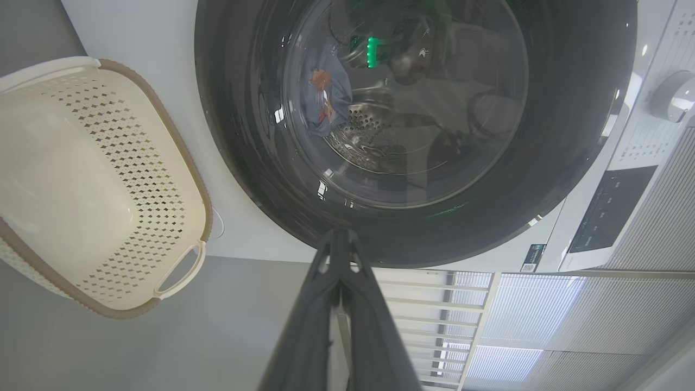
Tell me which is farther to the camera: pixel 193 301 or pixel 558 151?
pixel 193 301

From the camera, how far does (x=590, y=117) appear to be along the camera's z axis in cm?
26.4

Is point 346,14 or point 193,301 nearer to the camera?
point 346,14

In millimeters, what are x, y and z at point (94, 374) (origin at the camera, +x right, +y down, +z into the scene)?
(-356, 264, 351)

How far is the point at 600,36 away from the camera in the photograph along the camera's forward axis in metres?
0.24

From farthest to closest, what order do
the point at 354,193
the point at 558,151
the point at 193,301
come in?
1. the point at 193,301
2. the point at 354,193
3. the point at 558,151

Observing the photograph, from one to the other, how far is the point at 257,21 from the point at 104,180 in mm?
330

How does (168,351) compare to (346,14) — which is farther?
(168,351)

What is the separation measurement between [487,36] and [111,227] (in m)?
0.57

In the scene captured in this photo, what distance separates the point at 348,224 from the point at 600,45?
0.34 metres

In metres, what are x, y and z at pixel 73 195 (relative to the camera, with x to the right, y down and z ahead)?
(-0.368, 0.010, 0.342)

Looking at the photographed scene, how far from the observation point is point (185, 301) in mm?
528

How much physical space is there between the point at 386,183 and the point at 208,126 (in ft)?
0.90

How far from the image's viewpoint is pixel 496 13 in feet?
0.90

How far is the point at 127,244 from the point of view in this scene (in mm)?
399

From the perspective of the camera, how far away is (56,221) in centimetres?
32.0

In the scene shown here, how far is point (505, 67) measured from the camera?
29.7 centimetres

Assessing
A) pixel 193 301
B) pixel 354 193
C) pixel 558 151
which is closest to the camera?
pixel 558 151

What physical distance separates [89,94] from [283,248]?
35.9 cm

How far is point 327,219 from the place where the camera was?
391 mm

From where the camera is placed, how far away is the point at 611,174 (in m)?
0.34

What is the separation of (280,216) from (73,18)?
1.254ft

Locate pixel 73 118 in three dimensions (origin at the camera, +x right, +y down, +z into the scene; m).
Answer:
(-0.367, -0.094, 0.339)
